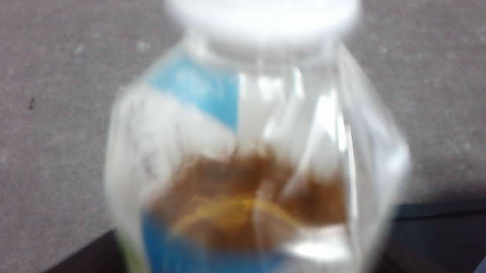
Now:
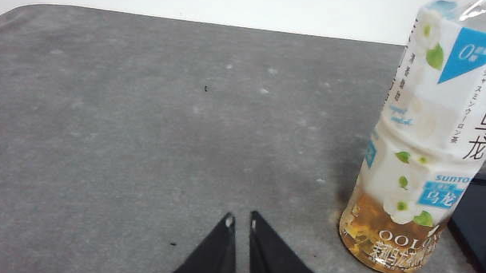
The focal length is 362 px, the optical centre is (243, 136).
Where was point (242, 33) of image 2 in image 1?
out of view
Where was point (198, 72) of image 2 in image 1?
[29, 70]
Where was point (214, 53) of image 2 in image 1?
[62, 27]
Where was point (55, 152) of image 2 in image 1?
out of view
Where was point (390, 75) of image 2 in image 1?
hidden
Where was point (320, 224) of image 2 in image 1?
out of view
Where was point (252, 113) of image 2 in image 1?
[93, 142]
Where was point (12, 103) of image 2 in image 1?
out of view
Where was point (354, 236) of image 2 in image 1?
out of view
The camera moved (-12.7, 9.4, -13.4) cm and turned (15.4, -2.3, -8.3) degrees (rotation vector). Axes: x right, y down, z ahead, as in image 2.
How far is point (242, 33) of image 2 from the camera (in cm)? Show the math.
Same point in image 1: out of view, so can't triangulate
Depth by eye ≈ 67.4 cm
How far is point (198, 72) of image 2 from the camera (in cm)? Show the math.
Same point in image 1: (29, 70)
Lens distortion: small
Without the rotation = (29, 70) rotated by (-15.4, 2.3, 8.3) degrees = (57, 140)
Disparity in x = 57 - 198 = -141 px
Pixels from centre = 57 - 243 = -186 px
Depth = (focal length * move right - pixels from centre * move ahead) / disparity = (362 * (-12.7) - (-186) * (-13.4)) / (-141) = (-4597.4 - 2492.4) / (-141) = -7089.8 / (-141) = 50.3 cm
